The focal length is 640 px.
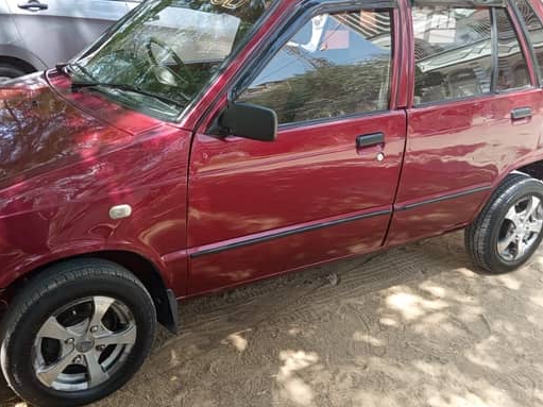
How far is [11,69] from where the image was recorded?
19.4ft

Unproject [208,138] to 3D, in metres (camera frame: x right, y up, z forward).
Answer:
(-0.27, 0.28, 2.77)

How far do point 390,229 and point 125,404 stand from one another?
5.44 feet

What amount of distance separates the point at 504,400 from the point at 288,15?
81.9 inches

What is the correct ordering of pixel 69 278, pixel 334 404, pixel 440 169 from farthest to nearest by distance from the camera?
pixel 440 169
pixel 334 404
pixel 69 278

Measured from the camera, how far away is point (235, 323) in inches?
140

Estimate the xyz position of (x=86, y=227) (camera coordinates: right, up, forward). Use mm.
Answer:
(-740, -99, 2541)

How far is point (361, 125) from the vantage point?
126 inches

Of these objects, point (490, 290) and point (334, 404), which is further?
point (490, 290)

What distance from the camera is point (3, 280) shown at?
7.96 ft

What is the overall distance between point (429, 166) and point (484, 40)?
83cm

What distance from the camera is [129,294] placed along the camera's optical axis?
271cm

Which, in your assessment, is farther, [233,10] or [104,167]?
[233,10]

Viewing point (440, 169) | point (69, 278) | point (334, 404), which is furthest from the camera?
point (440, 169)

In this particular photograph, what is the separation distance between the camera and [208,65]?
2.98m

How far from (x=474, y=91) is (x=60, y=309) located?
2.51 metres

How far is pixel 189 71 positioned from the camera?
3041 millimetres

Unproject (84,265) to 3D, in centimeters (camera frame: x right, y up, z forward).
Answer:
(-76, -25, 259)

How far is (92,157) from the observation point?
2.60m

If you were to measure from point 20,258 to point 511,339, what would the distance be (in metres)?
2.65

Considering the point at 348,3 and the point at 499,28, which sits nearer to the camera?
the point at 348,3

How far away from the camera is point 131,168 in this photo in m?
2.63

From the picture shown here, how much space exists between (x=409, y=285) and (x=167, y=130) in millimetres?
2095
